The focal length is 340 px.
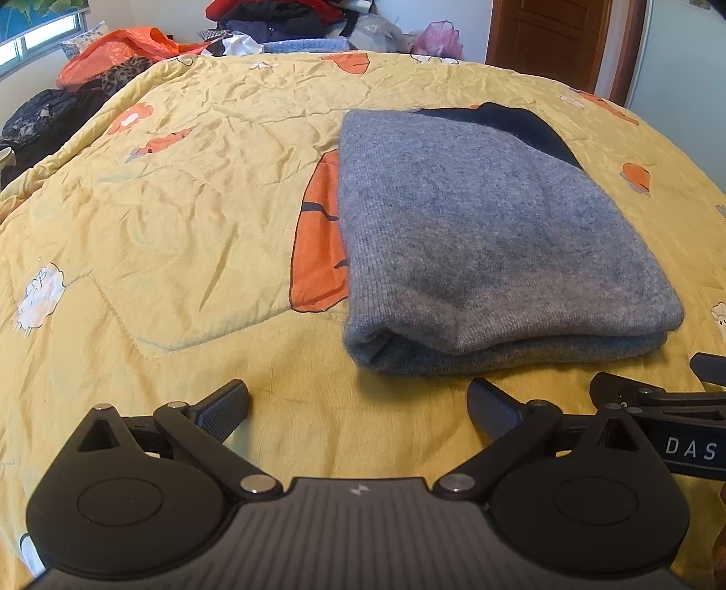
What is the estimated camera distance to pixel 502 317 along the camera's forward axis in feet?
0.476

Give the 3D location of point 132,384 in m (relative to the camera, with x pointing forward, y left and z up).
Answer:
(0.142, 0.116, -0.042)

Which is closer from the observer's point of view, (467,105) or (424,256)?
(424,256)

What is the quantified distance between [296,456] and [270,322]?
0.071 metres

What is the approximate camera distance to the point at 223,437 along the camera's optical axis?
0.377ft

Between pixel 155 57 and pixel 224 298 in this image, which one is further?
pixel 155 57

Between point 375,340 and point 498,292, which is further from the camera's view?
point 498,292

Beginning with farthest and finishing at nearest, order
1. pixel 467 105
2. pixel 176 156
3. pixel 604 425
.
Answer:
1. pixel 467 105
2. pixel 176 156
3. pixel 604 425

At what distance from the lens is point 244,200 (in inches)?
9.33

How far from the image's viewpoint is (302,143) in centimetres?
29.6

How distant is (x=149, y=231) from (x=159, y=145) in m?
0.176

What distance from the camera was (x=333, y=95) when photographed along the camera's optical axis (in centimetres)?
40.2

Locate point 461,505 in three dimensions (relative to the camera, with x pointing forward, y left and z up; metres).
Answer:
(0.053, -0.019, -0.038)

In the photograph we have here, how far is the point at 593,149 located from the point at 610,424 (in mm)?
434

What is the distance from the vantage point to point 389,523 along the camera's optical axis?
0.049m

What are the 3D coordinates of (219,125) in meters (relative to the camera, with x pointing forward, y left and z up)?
(0.336, 0.162, 0.207)

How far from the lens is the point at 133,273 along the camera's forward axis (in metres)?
0.188

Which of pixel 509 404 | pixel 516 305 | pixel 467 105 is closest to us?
pixel 509 404

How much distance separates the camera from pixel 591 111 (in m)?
0.475

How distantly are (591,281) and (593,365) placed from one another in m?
0.050

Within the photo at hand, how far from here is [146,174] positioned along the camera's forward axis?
26.8 cm

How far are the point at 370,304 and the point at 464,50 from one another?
8.330 feet

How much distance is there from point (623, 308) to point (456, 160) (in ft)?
0.446
